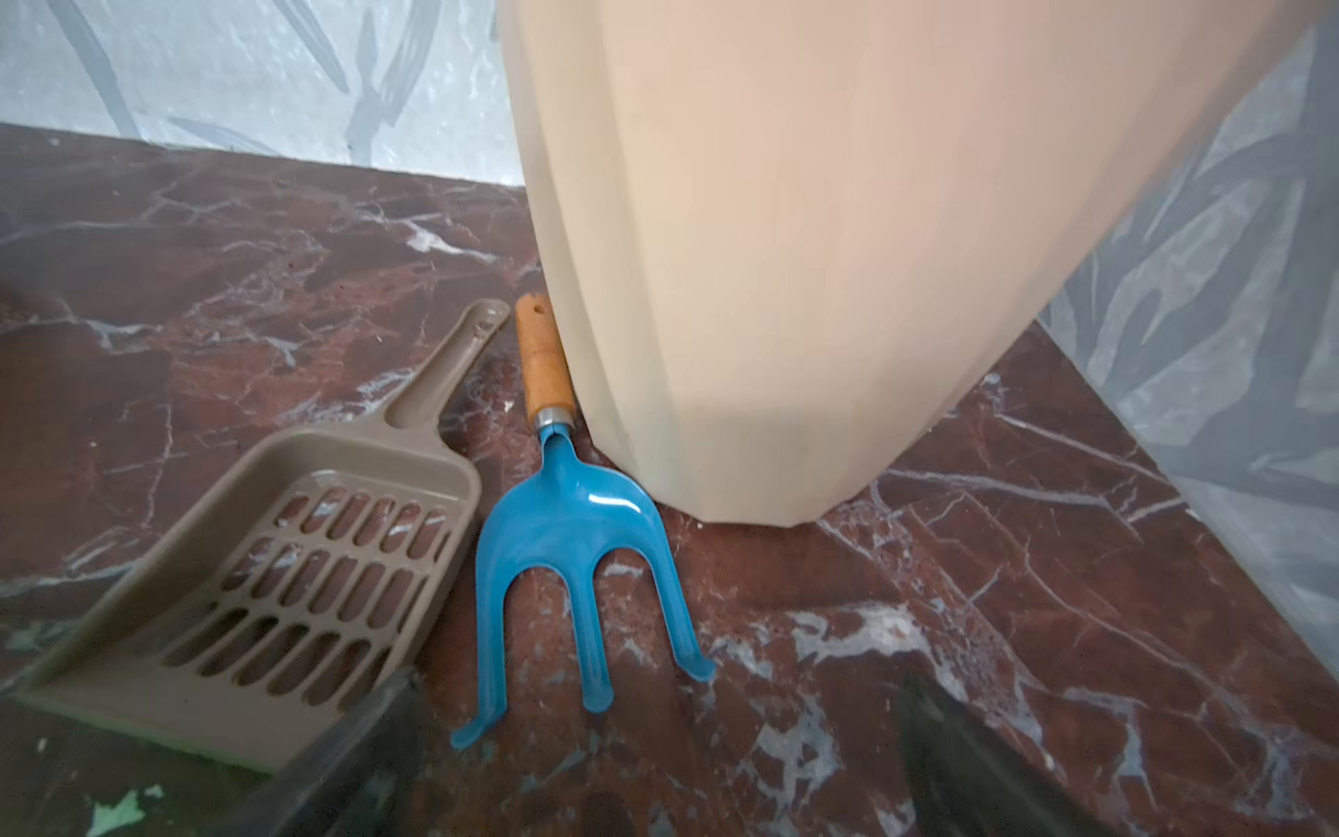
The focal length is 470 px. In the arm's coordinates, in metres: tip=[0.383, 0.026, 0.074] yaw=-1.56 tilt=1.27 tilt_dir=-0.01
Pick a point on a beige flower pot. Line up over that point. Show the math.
Beige flower pot: pixel (835, 252)
Where the gripper would land: (636, 771)
Error right in the picture: about 0.030 m
Error up in the picture: about 0.057 m
Picture right, in the arm's axes = (cos(yaw), sin(yaw)) = (cos(-1.56), sin(-1.56)) = (0.011, -1.000)
Picture up, in the arm's axes = (-sin(yaw), cos(yaw)) = (1.000, 0.011)
Move = error right * picture right + error up * picture up = 0.030 * (0.011, -1.000) + 0.057 * (1.000, 0.011) = (0.057, -0.029) m
Target = tip + move = (0.383, 0.026) + (0.057, -0.029) = (0.440, -0.003) m
Length of the move = sqrt(0.057^2 + (-0.029)^2) = 0.064 m
Lined up already (within 0.02 m)? 0.064 >= 0.02, so no
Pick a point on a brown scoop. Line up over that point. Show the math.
Brown scoop: pixel (291, 580)
Where the gripper would land: (636, 771)
Error right in the picture: about -0.123 m
Error up in the picture: about 0.048 m
Picture right, in the arm's axes = (cos(yaw), sin(yaw)) = (cos(-1.56), sin(-1.56)) = (0.011, -1.000)
Picture up, in the arm's axes = (-sin(yaw), cos(yaw)) = (1.000, 0.011)
Move = error right * picture right + error up * picture up = -0.123 * (0.011, -1.000) + 0.048 * (1.000, 0.011) = (0.047, 0.124) m
Target = tip + move = (0.383, 0.026) + (0.047, 0.124) = (0.430, 0.150) m
Length of the move = sqrt(0.047^2 + 0.124^2) = 0.133 m
Lined up already (within 0.02 m)? 0.133 >= 0.02, so no
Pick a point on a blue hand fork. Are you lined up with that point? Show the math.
Blue hand fork: pixel (573, 528)
Where the gripper would land: (636, 771)
Error right in the picture: about -0.028 m
Error up in the picture: about 0.071 m
Picture right, in the arm's axes = (cos(yaw), sin(yaw)) = (cos(-1.56), sin(-1.56)) = (0.011, -1.000)
Picture up, in the arm's axes = (-sin(yaw), cos(yaw)) = (1.000, 0.011)
Move = error right * picture right + error up * picture up = -0.028 * (0.011, -1.000) + 0.071 * (1.000, 0.011) = (0.071, 0.029) m
Target = tip + move = (0.383, 0.026) + (0.071, 0.029) = (0.454, 0.055) m
Length of the move = sqrt(0.071^2 + 0.029^2) = 0.077 m
Lined up (within 0.02 m)? 0.077 >= 0.02, so no
